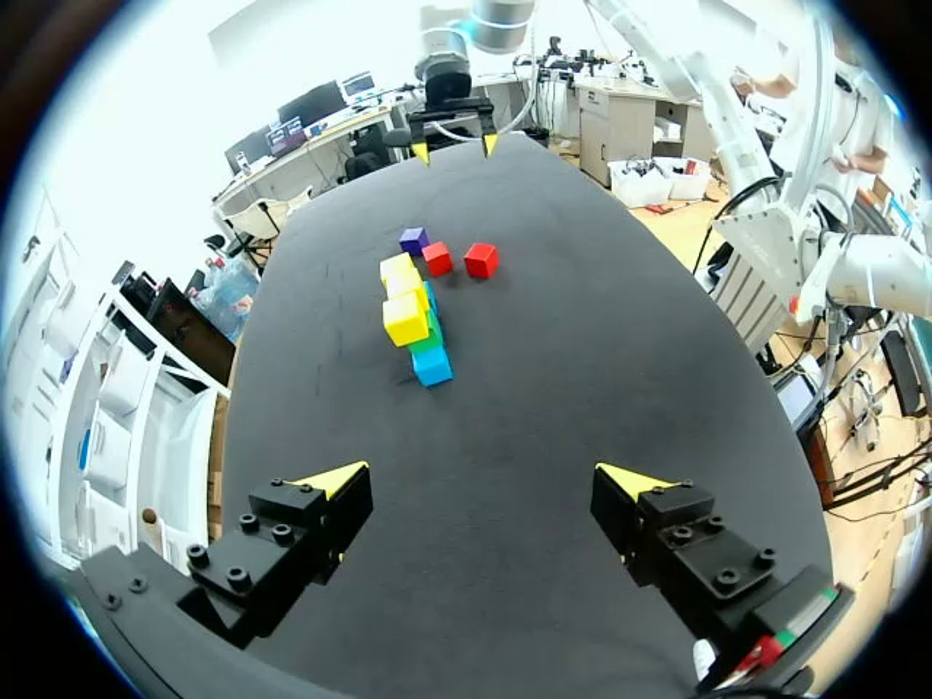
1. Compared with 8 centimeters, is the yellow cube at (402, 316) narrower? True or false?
True
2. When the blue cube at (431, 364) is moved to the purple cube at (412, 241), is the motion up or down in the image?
up
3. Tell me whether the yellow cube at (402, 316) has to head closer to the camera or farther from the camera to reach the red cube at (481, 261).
farther
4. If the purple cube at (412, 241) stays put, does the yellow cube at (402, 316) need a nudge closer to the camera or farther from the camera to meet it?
farther
